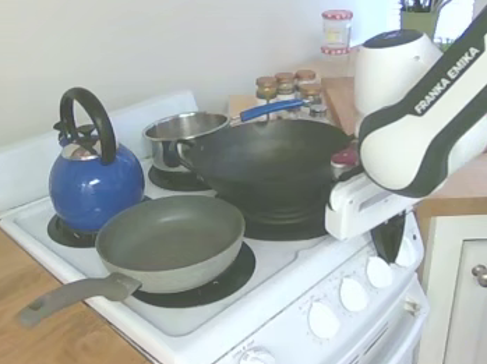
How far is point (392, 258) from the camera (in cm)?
79.4
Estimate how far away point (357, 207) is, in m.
0.698
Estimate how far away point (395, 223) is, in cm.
76.5
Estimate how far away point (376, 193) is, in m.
0.710
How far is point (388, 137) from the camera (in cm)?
54.0
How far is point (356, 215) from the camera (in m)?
0.703
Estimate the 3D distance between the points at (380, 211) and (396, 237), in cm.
8.2
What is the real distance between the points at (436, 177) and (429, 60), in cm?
14.4
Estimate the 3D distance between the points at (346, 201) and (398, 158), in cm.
16.0
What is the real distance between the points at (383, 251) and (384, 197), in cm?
11.4
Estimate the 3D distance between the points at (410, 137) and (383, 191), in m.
0.210
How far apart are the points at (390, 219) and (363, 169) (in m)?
0.108
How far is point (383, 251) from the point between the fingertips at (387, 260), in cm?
2.8
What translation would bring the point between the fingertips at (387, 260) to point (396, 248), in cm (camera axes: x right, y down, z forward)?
0.8, -2.0, -1.8
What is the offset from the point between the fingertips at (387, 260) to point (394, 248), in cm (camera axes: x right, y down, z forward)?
0.2, -2.1, -2.2
